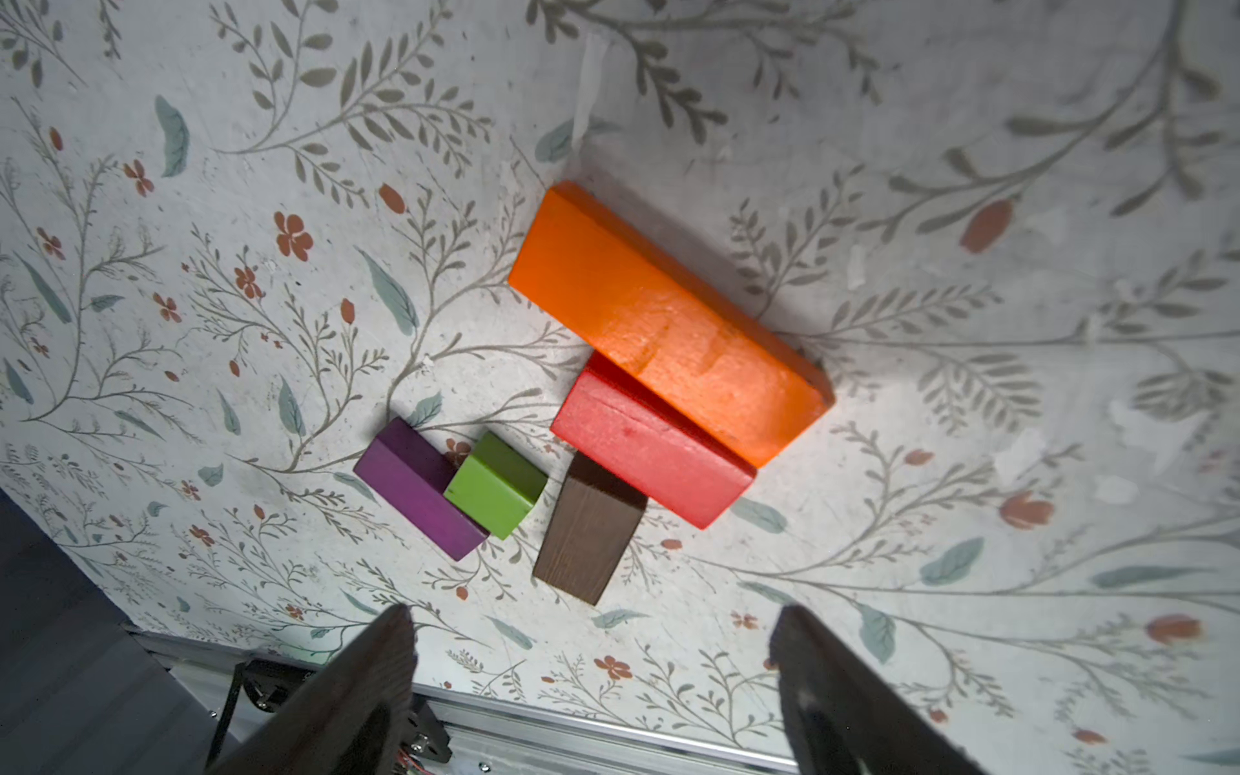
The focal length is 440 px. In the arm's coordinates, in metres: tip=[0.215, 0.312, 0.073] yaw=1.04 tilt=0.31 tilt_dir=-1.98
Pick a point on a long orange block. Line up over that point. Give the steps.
Long orange block: at (671, 322)
Going straight down, the gripper lands at: (655, 470)
Gap right in the image ≈ 0.002 m
Gap up in the image ≈ 0.049 m
Image right, in the arm's axes = (cos(yaw), sin(yaw)) = (cos(1.04), sin(1.04)) = (0.506, 0.862)
Image up, in the arm's axes = (-sin(yaw), cos(yaw)) = (-0.862, 0.506)
Move = gap right · image right + gap up · image up = 0.002 · (0.506, 0.862) + 0.049 · (-0.862, 0.506) = (-0.041, 0.027) m
Target = tip + move = (0.215, 0.312) + (-0.041, 0.027) = (0.174, 0.339) m
Length of the move = √((-0.041)² + 0.027²) = 0.049 m
Lined up to begin with (within 0.02 m)? 0.049 ≥ 0.02, so no
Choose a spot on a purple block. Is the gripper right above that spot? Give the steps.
Purple block: at (415, 486)
Going straight down, the gripper lands at: (655, 470)
Gap right in the image ≈ -0.096 m
Gap up in the image ≈ -0.030 m
Image right, in the arm's axes = (cos(yaw), sin(yaw)) = (cos(1.04), sin(1.04)) = (0.506, 0.862)
Image up, in the arm's axes = (-sin(yaw), cos(yaw)) = (-0.862, 0.506)
Move = gap right · image right + gap up · image up = -0.096 · (0.506, 0.862) + (-0.030) · (-0.862, 0.506) = (-0.023, -0.098) m
Target = tip + move = (0.215, 0.312) + (-0.023, -0.098) = (0.192, 0.214) m
Length of the move = √((-0.023)² + (-0.098)²) = 0.101 m
Lined up (within 0.02 m)? 0.101 ≥ 0.02, so no
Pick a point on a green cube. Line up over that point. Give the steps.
Green cube: at (496, 483)
Going straight down, the gripper lands at: (655, 470)
Gap right in the image ≈ -0.057 m
Gap up in the image ≈ -0.019 m
Image right, in the arm's axes = (cos(yaw), sin(yaw)) = (cos(1.04), sin(1.04)) = (0.506, 0.862)
Image up, in the arm's axes = (-sin(yaw), cos(yaw)) = (-0.862, 0.506)
Move = gap right · image right + gap up · image up = -0.057 · (0.506, 0.862) + (-0.019) · (-0.862, 0.506) = (-0.012, -0.059) m
Target = tip + move = (0.215, 0.312) + (-0.012, -0.059) = (0.203, 0.253) m
Length of the move = √((-0.012)² + (-0.059)²) = 0.060 m
Lined up to begin with (within 0.02 m)? 0.060 ≥ 0.02, so no
